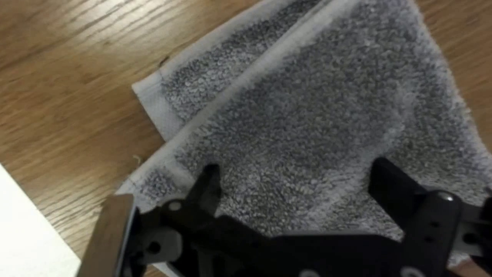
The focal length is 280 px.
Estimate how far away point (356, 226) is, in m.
0.167
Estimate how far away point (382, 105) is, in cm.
14.8
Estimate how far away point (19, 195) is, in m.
0.159
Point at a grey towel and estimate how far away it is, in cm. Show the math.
Location: (308, 115)
Opposite edges: (151, 119), (472, 119)
Apparent size = 472 - 151 = 321 px
Actual size: about 17.3 cm
Distance = focal length * actual size / apparent size = 280 * 17.3 / 321 = 15.1 cm
